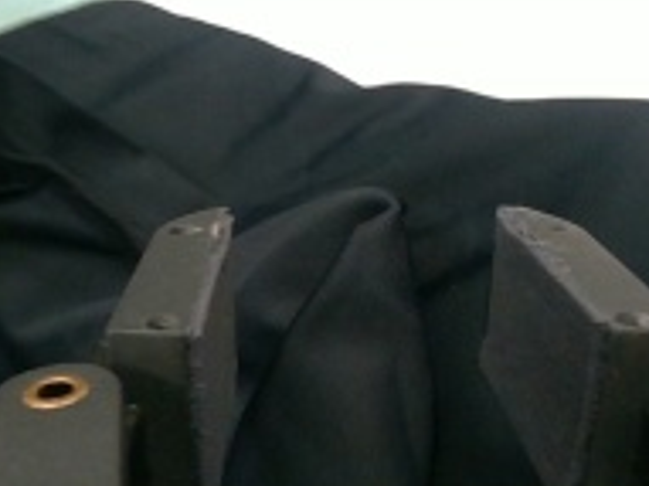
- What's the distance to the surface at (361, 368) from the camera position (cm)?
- 15.0 centimetres
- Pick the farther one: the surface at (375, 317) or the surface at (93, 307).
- The surface at (93, 307)
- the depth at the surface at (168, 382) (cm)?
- 7.7 centimetres
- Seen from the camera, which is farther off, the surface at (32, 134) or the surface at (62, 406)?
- The surface at (32, 134)
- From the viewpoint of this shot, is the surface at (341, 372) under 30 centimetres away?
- Yes
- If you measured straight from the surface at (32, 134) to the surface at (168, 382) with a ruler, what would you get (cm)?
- 15.9 centimetres
